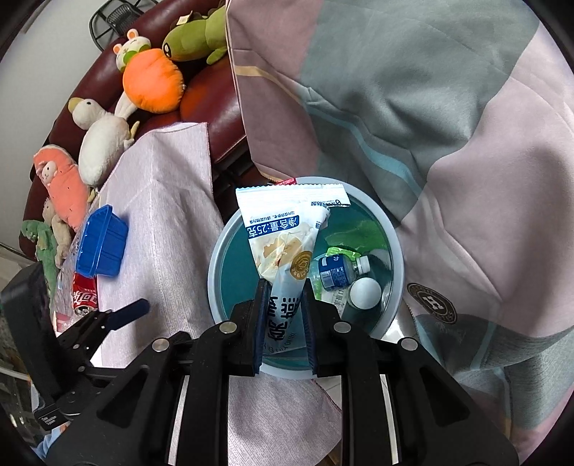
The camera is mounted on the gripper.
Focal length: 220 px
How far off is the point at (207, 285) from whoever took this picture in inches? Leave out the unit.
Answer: 10.5
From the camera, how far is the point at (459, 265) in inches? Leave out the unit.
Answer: 4.7
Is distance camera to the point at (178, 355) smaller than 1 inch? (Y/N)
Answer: N.
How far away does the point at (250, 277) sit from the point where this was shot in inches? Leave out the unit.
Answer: 13.0
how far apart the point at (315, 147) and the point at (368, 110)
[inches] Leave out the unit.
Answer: 6.4
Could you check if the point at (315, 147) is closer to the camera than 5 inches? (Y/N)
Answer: N.
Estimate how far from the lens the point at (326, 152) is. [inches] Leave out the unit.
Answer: 11.0
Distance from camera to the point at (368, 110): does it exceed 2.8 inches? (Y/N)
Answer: Y.
